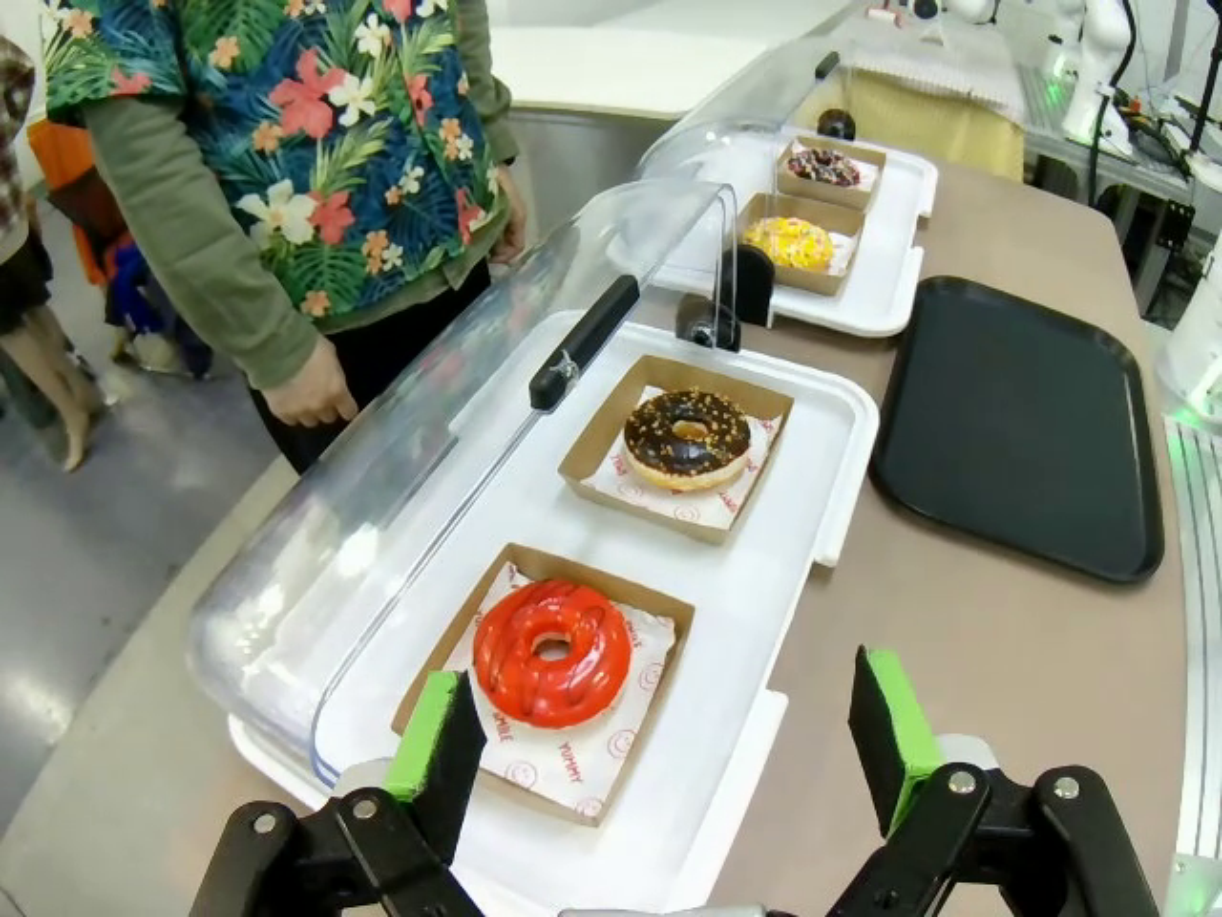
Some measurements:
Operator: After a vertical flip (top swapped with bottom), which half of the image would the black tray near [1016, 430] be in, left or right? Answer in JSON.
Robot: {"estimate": "right"}
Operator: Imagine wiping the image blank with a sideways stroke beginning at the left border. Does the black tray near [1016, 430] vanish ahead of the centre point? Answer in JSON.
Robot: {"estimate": "no"}
